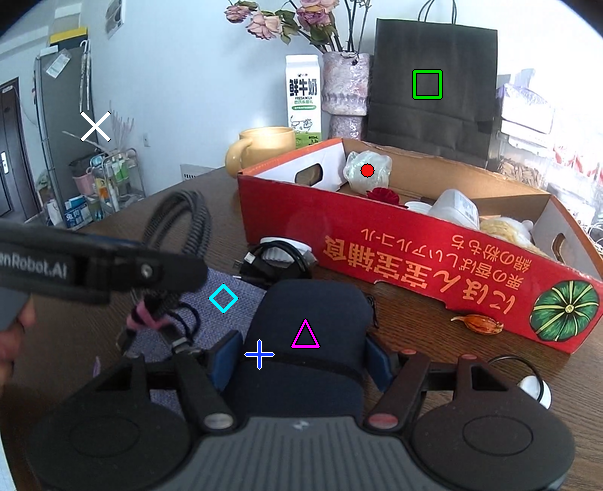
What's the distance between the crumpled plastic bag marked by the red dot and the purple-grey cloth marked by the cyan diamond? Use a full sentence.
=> The crumpled plastic bag marked by the red dot and the purple-grey cloth marked by the cyan diamond are 0.254 m apart.
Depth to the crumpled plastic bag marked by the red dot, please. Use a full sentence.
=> Relative to the camera, the crumpled plastic bag marked by the red dot sits at a depth of 0.339 m.
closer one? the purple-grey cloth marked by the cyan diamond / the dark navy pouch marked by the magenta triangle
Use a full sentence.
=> Between the dark navy pouch marked by the magenta triangle and the purple-grey cloth marked by the cyan diamond, the nearer to the camera turns out to be the dark navy pouch.
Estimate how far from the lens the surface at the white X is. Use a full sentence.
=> The surface at the white X appears at a camera distance of 1.788 m.
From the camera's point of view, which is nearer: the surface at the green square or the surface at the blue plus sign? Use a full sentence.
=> From the camera's viewpoint, the closer of the surface at the green square and the surface at the blue plus sign is the surface at the blue plus sign.
